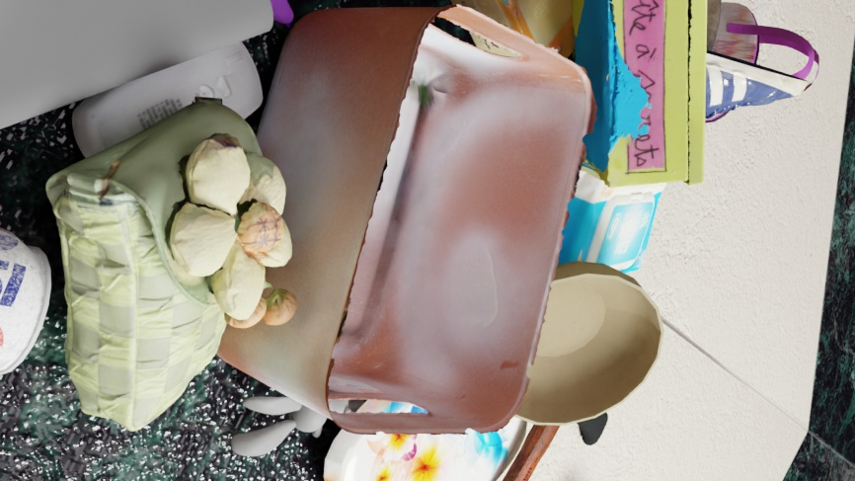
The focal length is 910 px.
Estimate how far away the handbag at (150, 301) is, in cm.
50.1
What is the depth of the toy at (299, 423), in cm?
65.4
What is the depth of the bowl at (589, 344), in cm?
75.1
